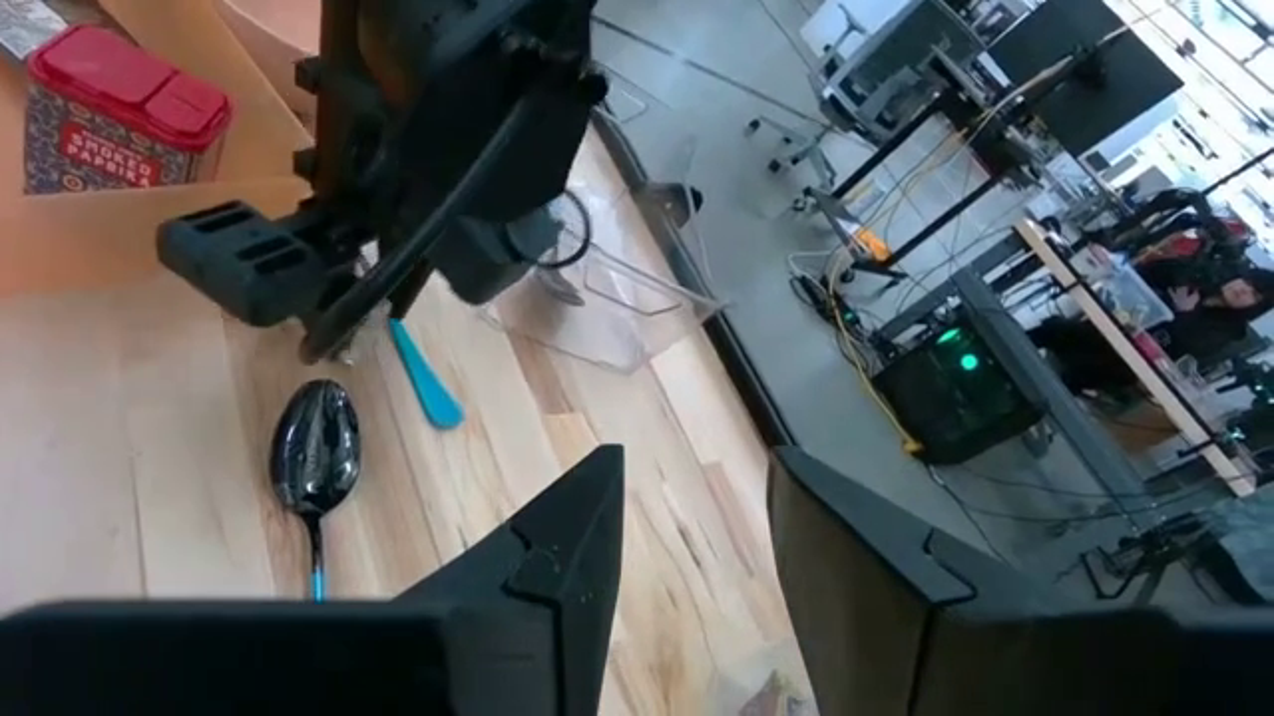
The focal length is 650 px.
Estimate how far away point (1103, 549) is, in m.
2.764
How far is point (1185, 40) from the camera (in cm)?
314.5
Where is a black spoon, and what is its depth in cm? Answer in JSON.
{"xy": [315, 454], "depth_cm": 30.7}
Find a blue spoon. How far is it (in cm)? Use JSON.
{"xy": [440, 406], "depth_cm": 38.9}
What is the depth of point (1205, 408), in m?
2.542
